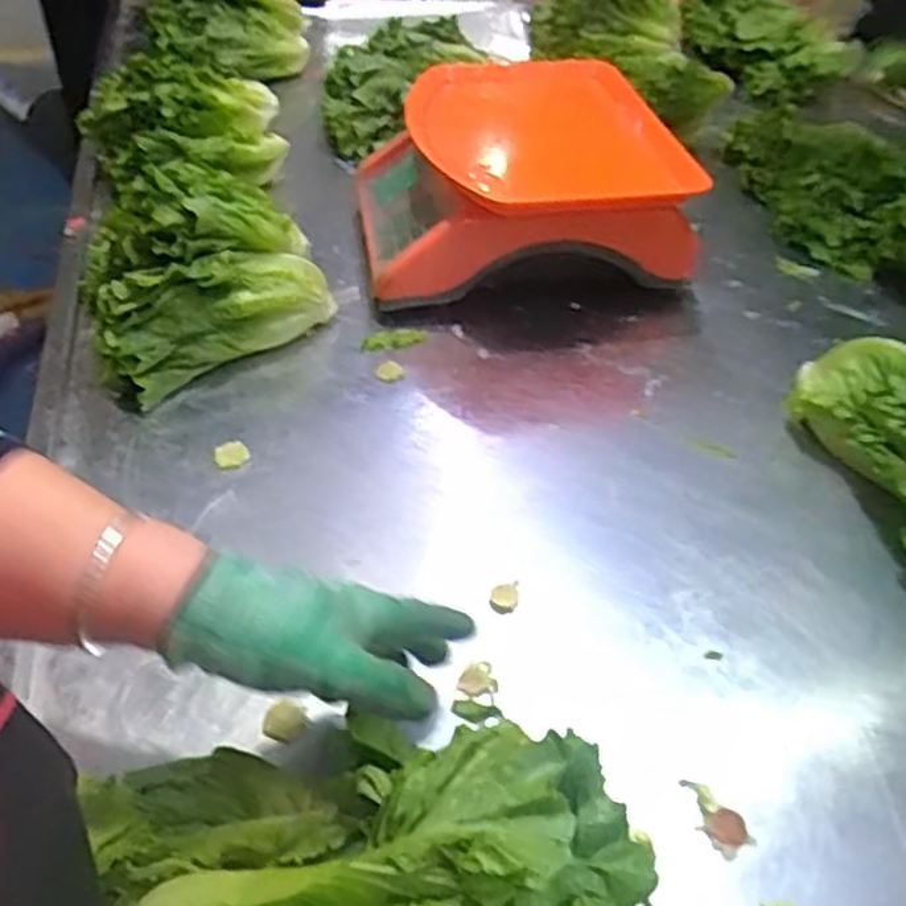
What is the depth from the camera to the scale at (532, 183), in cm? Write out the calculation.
Edge pixels: (355, 185), (711, 183)
True span across the line of sight: about 35.5 cm
Span in pixels = sqrt((711 - 355)^2 + (185 - 183)^2) = 356 px
Focal length: about 870 px
Depth = focal length * true span / span in pixels = 870 * 35.5 / 356 = 86.8 cm
